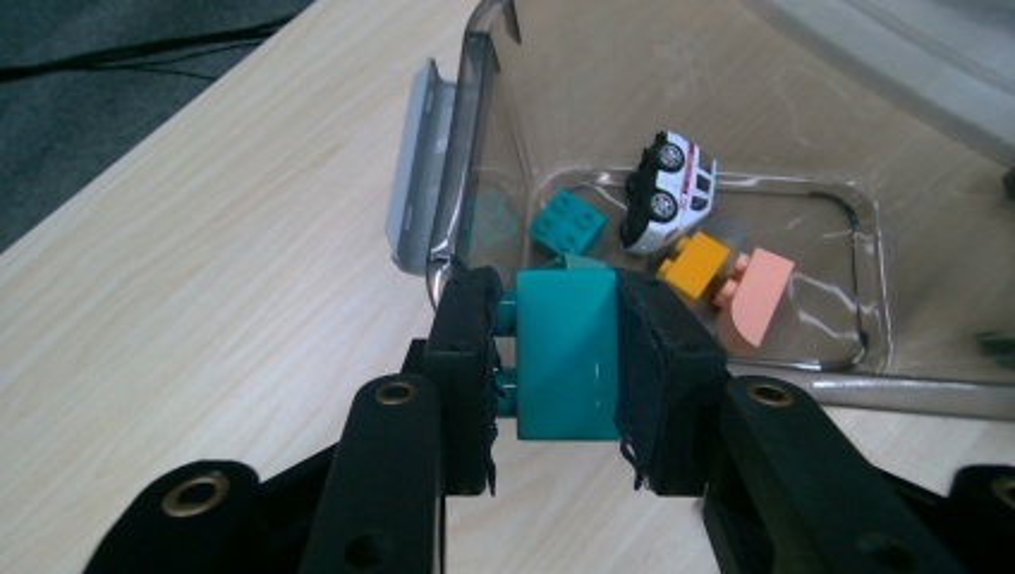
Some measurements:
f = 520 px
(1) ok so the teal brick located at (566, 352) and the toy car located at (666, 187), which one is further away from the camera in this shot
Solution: The toy car is more distant.
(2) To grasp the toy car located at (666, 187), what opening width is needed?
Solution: Roughly 4.9 centimetres.
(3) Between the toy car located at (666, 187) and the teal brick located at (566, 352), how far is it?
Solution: They're about 19.1 centimetres apart.
